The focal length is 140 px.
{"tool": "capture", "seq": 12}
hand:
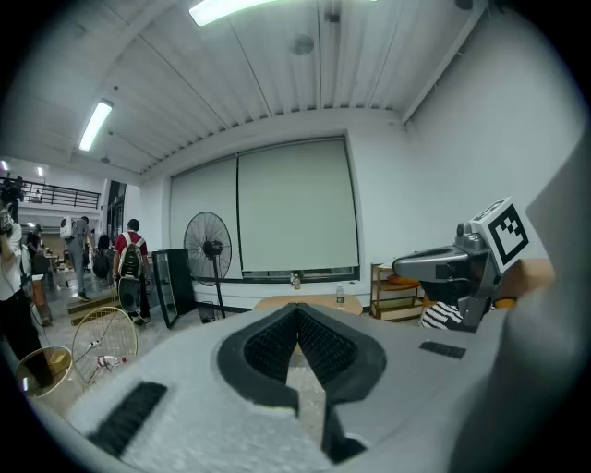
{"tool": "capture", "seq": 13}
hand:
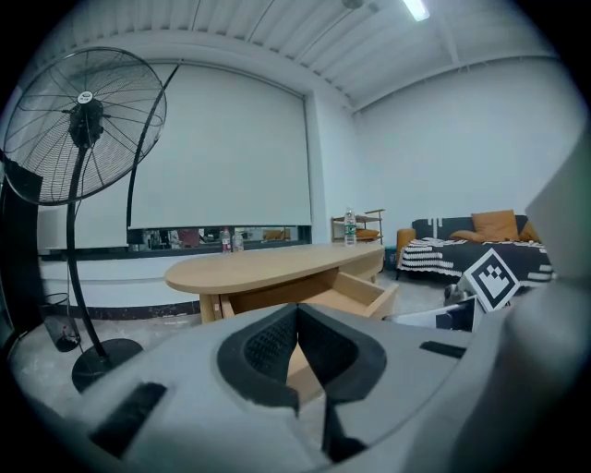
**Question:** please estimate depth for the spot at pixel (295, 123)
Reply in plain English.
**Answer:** Estimated at 155 centimeters.

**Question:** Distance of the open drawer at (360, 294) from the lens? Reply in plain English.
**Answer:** Depth: 35 centimeters.

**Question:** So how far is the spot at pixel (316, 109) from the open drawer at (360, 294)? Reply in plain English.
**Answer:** Approximately 218 centimeters.

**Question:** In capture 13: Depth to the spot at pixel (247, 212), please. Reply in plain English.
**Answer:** It's roughly 123 centimeters from the lens.

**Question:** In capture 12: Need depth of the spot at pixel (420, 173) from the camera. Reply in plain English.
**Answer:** Roughly 154 centimeters.

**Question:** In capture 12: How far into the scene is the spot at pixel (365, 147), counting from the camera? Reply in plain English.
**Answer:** Close to 166 centimeters.

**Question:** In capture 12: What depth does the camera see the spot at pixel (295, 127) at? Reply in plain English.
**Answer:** I'd estimate 175 centimeters.

